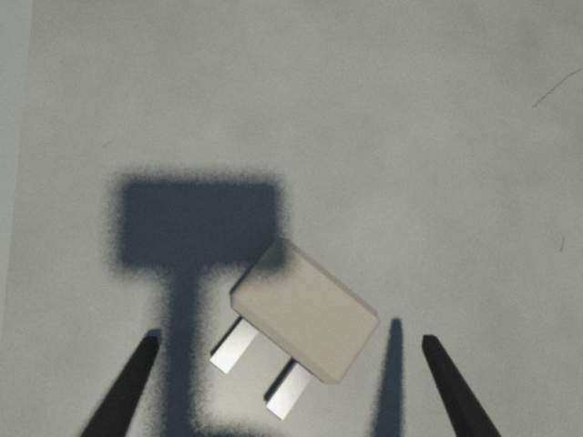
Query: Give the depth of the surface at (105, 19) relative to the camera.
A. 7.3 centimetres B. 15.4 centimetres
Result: B.
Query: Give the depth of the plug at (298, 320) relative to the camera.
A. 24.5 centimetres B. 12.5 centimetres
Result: B.
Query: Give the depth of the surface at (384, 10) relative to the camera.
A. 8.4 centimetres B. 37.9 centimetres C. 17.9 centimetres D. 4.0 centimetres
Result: C.
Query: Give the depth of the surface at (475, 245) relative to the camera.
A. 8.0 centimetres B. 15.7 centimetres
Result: B.
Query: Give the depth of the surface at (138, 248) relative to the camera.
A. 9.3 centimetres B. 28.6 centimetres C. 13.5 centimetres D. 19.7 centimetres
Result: C.
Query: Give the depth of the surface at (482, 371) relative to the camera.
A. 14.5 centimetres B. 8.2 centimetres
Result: A.
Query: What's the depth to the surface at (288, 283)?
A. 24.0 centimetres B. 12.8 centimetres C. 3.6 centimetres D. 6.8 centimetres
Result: B.
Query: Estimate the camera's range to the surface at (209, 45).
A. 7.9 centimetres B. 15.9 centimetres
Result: B.
